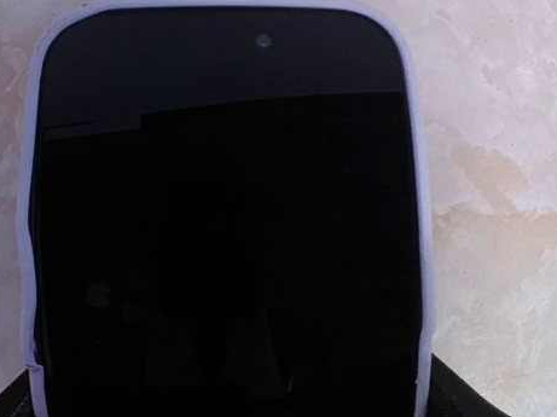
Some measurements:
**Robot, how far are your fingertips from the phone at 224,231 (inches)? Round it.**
2in from the fingertips.

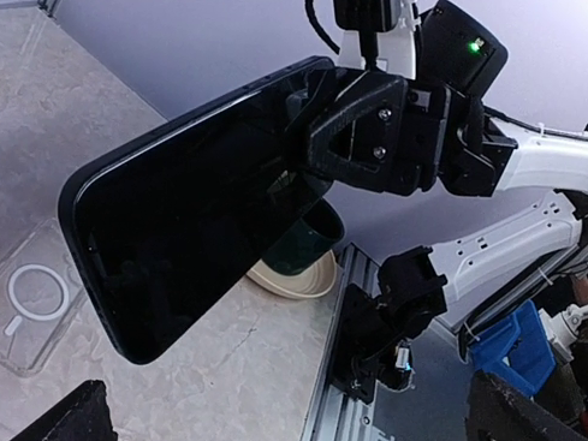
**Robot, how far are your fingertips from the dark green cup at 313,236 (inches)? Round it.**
16in from the fingertips.

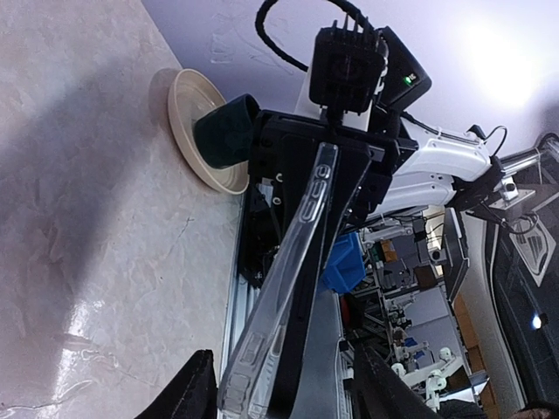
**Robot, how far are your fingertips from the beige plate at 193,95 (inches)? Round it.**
17in from the fingertips.

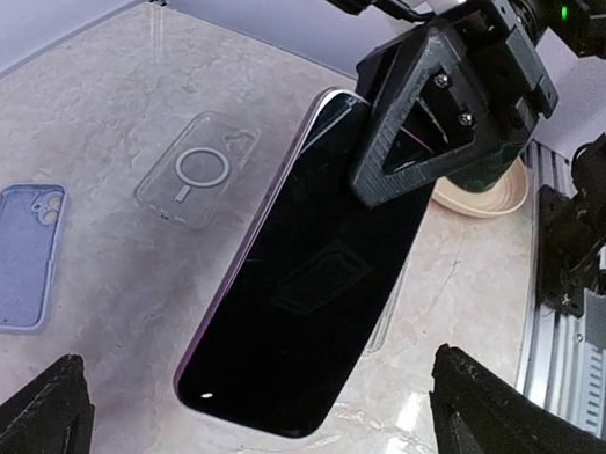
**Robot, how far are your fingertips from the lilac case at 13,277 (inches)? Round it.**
12in from the fingertips.

